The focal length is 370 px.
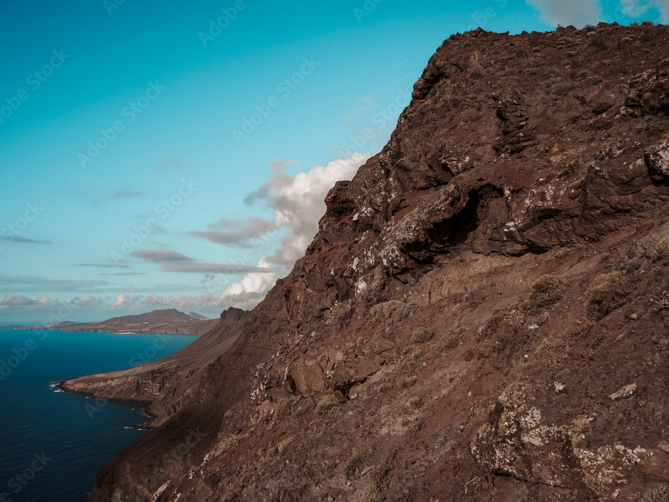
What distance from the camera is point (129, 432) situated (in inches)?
2519

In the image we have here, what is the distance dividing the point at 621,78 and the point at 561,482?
20.4m

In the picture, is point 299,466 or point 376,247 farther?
point 376,247

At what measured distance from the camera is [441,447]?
9883mm

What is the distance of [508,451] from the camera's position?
7890 mm

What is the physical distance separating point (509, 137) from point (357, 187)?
40.5 feet

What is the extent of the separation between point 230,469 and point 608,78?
26991 mm

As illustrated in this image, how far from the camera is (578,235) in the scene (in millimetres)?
14794

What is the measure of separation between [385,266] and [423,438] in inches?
446

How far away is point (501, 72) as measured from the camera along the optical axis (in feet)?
81.2

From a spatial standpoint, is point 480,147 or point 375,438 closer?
point 375,438

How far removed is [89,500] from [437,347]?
139 ft

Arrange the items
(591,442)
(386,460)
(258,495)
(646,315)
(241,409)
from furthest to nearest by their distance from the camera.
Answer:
(241,409)
(258,495)
(386,460)
(646,315)
(591,442)

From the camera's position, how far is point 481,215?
18.5 meters

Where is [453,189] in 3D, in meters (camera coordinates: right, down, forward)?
(5.78, -3.00, 18.46)

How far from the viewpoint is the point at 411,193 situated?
2343 centimetres

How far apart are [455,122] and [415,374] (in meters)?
16.5

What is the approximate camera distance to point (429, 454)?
996 centimetres

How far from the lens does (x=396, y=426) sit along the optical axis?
11.9 m

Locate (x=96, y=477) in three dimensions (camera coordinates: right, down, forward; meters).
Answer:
(-24.65, 23.47, 37.45)

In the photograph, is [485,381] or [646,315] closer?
[646,315]

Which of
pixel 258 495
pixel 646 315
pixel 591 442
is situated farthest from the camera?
pixel 258 495

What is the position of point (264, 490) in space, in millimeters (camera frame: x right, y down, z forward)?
(-2447, 8312, 12806)
